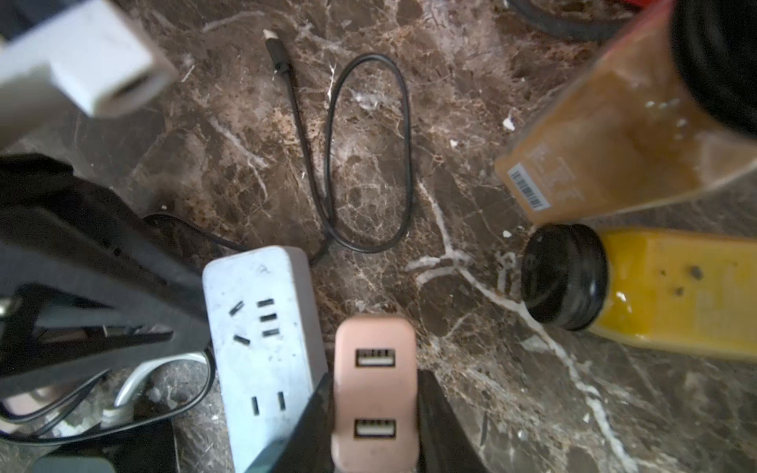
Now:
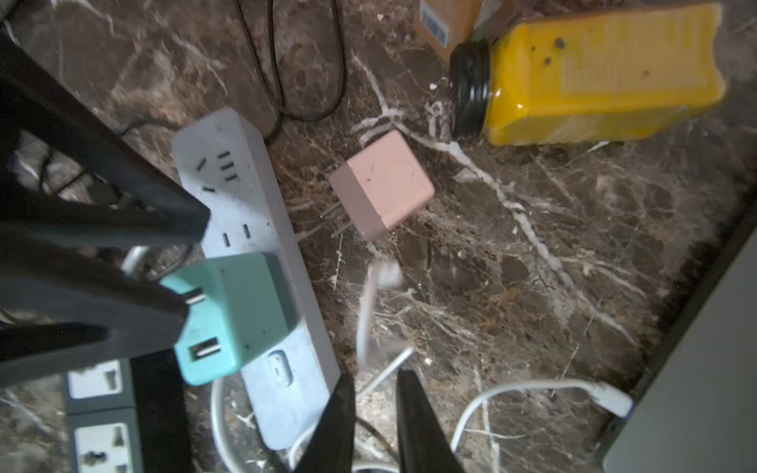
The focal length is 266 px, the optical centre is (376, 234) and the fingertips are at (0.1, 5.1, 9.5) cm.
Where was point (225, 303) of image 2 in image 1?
out of view
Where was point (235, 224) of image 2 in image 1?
[268, 389]
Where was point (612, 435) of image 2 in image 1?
out of view
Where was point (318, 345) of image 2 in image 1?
out of view
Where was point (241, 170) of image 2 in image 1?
[285, 326]
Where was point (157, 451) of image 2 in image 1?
out of view
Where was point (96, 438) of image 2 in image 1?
out of view
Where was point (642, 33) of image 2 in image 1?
out of view
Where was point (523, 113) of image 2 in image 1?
[643, 341]
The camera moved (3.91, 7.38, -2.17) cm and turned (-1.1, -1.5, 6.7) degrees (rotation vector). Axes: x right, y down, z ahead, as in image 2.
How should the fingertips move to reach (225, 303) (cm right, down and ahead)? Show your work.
Same point in image 1: out of view, so can't triangulate
Depth ≈ 9.6 cm
Right of the camera ≈ -5.5 cm
Down from the camera ≈ 2.3 cm
Offset = (right, down, depth) − fingertips = (-5.5, 2.3, 9.6) − (0.1, 5.1, 9.5) = (-5.6, -2.8, 0.1) cm
Would closing now pinch that exact spot? no
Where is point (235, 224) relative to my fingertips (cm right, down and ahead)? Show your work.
Same point in image 1: (268, 389)
Lens distortion: small
Corrected for the turn = (268, 389) rotated by (1.1, 1.5, -6.7) degrees = (295, 392)
Parallax in y = 392 − 224 = 168 px
Pixels from centre = 392 − 234 = 158 px
Depth = (focal length × move down − pixels from centre × move ahead) / parallax = (266 × 7.38 − 158 × (-2.17)) / 168 = (1963.08 − (-342.86)) / 168 = 2305.94 / 168 = 13.7 cm
Right of the camera = (x − centre x) × depth / focal length = (235 − 376) × 13.7 / 266 = -7.3 cm
Down from the camera = (y − centre y) × depth / focal length = (224 − 234) × 13.7 / 266 = -0.5 cm
Offset = (right, down, depth) − fingertips = (-7.3, -0.5, 13.7) − (0.1, 5.1, 9.5) = (-7.4, -5.6, 4.2) cm
Would closing now pinch that exact spot? no
